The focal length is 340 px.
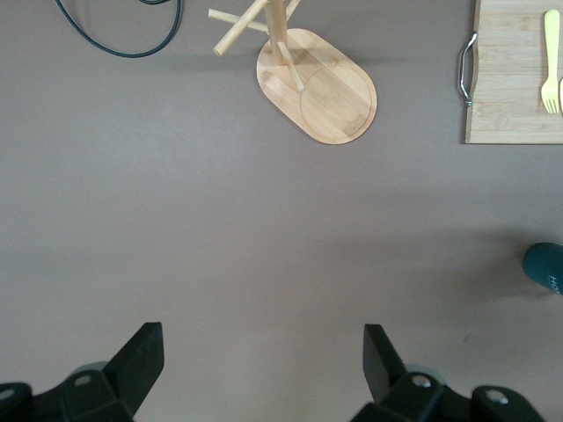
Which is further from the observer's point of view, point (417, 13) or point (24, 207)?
point (24, 207)

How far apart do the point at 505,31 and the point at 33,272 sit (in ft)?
3.02

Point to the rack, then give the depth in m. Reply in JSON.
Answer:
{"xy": [339, 98], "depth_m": 0.569}

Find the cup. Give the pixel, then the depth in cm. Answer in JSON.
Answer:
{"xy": [545, 268], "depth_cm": 56.0}

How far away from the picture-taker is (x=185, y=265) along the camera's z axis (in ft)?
2.05

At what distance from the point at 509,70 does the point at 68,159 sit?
2.514ft

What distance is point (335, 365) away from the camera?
64.8 centimetres

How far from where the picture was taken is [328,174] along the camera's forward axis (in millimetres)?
597

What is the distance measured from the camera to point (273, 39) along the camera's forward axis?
44.9 cm

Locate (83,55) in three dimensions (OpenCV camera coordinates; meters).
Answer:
(-0.343, -0.272, 0.577)

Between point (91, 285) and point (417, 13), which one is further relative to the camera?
point (91, 285)

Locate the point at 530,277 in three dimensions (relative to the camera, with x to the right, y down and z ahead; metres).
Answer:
(0.442, 0.113, 0.608)

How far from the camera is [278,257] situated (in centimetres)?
62.0

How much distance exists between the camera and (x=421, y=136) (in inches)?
23.04

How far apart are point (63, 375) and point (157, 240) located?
33.9 cm

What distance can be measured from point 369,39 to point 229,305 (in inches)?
20.75

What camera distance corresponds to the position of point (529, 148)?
0.58 metres

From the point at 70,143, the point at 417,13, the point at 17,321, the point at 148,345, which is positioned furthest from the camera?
the point at 17,321

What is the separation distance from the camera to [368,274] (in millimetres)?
622
